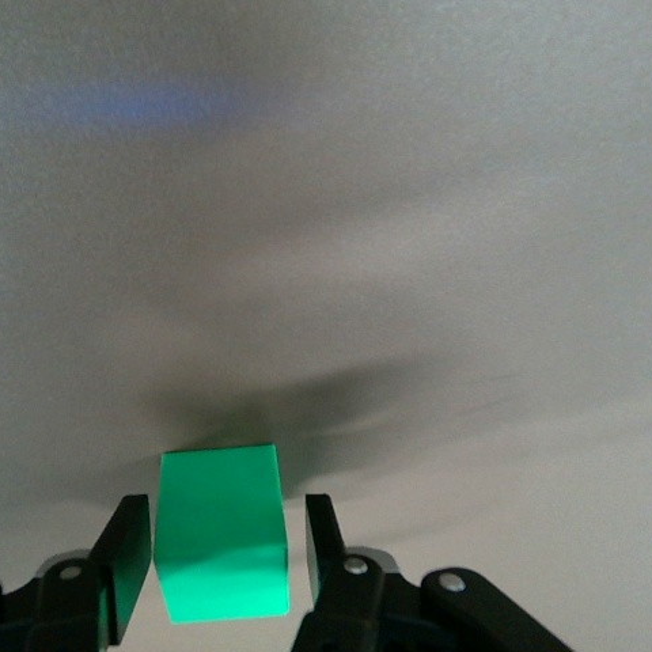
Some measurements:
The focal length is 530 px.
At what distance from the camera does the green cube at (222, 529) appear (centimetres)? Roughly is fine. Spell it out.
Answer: Fourteen centimetres.
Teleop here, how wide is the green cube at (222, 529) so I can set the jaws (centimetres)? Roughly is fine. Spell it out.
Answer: Four centimetres.
